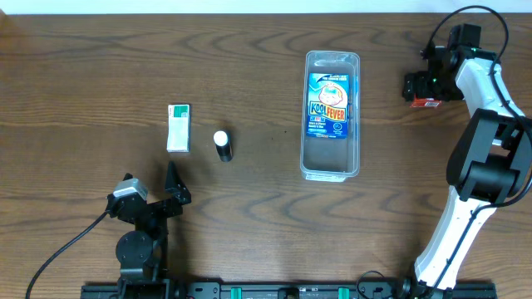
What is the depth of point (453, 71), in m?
0.735
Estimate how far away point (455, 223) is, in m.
0.611
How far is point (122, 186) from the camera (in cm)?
73.4
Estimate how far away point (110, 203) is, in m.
0.707
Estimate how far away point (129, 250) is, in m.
0.588
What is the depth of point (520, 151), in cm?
54.5
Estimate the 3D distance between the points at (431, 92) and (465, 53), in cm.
18.9
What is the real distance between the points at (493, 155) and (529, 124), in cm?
6.5
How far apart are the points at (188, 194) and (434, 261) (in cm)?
45.9
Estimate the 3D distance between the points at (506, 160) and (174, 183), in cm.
54.4
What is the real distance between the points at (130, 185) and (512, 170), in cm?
66.9
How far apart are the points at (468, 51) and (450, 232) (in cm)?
34.0
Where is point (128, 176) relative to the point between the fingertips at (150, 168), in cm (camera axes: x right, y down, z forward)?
-4.5, 1.7, 0.4
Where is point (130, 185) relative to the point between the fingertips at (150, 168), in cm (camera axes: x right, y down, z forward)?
-4.1, 3.5, 0.3
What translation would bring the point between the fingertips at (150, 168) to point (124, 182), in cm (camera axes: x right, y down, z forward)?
-4.6, 2.7, -1.6
